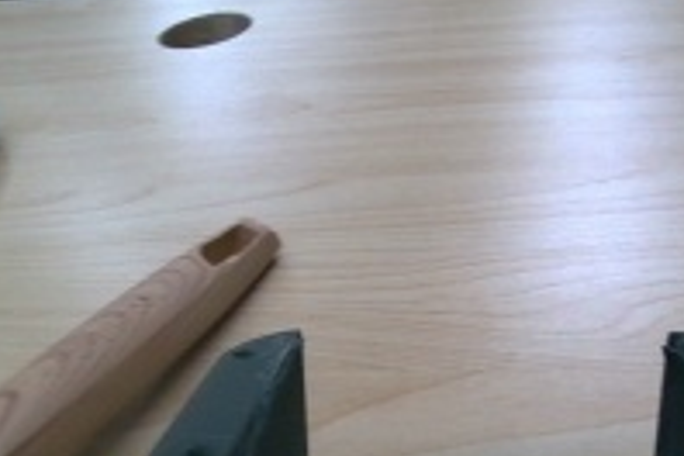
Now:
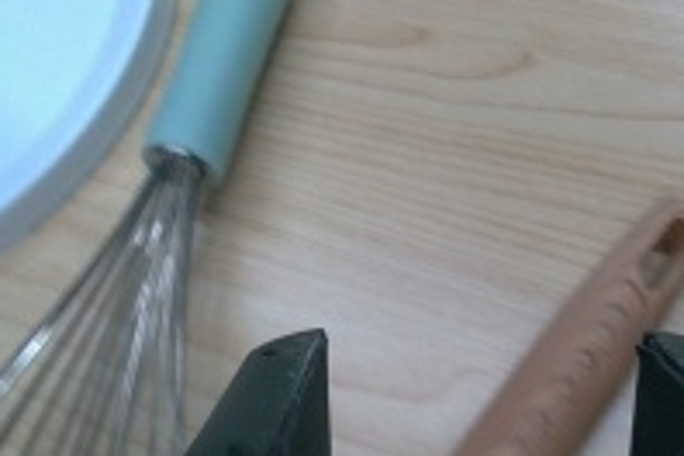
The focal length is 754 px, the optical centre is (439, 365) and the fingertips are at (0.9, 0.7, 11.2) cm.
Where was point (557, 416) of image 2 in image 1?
[106, 337]
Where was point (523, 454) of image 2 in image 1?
[64, 362]
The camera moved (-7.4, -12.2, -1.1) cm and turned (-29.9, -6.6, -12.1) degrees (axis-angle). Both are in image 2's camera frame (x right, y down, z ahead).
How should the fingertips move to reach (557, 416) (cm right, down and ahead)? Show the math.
Match in image 1: (106, 337)
Lens distortion: small
Corrected for the turn = (106, 337) rotated by (29.9, 6.6, 12.1) degrees = (213, -169)
Disparity in y = -169 - 416 = -585 px
Pixels from centre = -169 - 365 = -534 px
Depth = (focal length * move down - pixels from centre * move ahead) / disparity = (754 * (-12.2) - (-534) * (-1.1)) / (-585) = (-9198.8 - 587.4) / (-585) = -9786.2 / (-585) = 16.7 cm
Right of the camera = (x - centre x) * depth / focal length = (557 - 439) * 16.7 / 754 = 2.6 cm
Down from the camera = (y - centre y) * depth / focal length = (416 - 365) * 16.7 / 754 = 1.1 cm
Offset = (right, down, depth) - fingertips = (2.6, 1.1, 16.7) - (0.9, 0.7, 11.2) = (1.7, 0.4, 5.5) cm
Between the fingers? no
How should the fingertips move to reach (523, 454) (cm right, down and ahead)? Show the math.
Match in image 1: (64, 362)
Lens distortion: small
Corrected for the turn = (64, 362) rotated by (29.9, 6.6, 12.1) degrees = (167, -144)
Disparity in y = -144 - 454 = -598 px
Pixels from centre = -144 - 365 = -509 px
Depth = (focal length * move down - pixels from centre * move ahead) / disparity = (754 * (-12.2) - (-509) * (-1.1)) / (-598) = (-9198.8 - 559.9) / (-598) = -9758.7 / (-598) = 16.3 cm
Right of the camera = (x - centre x) * depth / focal length = (523 - 439) * 16.3 / 754 = 1.8 cm
Down from the camera = (y - centre y) * depth / focal length = (454 - 365) * 16.3 / 754 = 1.9 cm
Offset = (right, down, depth) - fingertips = (1.8, 1.9, 16.3) - (0.9, 0.7, 11.2) = (0.9, 1.2, 5.1) cm
Between the fingers? no
